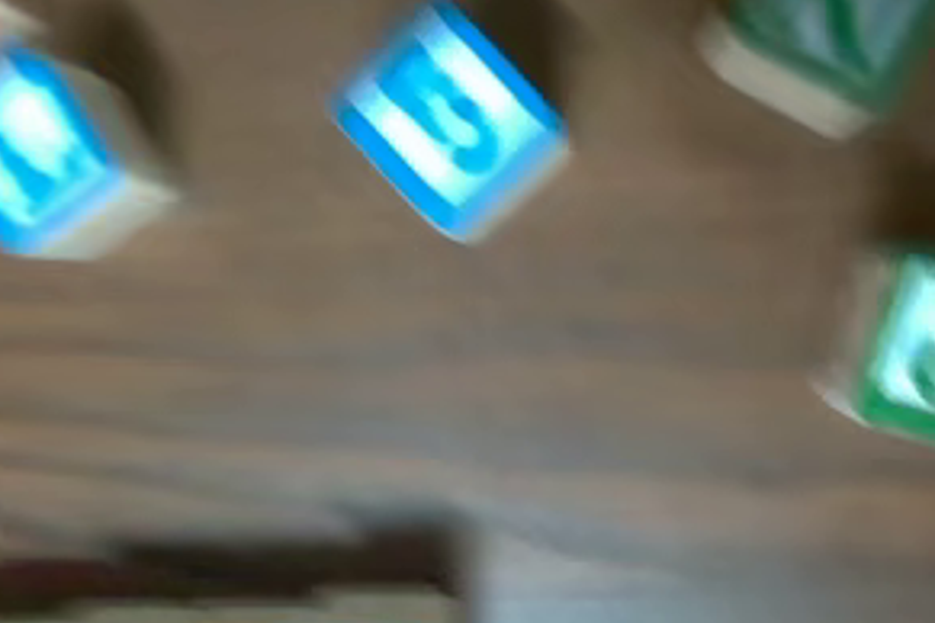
Prompt: If the arm is centered on the blue cube located at (448, 117) and needs to be centered on the small green-faced wooden cube located at (817, 36), does it move right or left in the camera view? Answer in JSON.
Response: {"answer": "right"}

Prompt: If a laser pointer held at the small green-faced wooden cube located at (817, 36) put its dot on the blue cube located at (448, 117), in which direction across the image was it shining, right or left? Answer in JSON.
Response: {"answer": "left"}

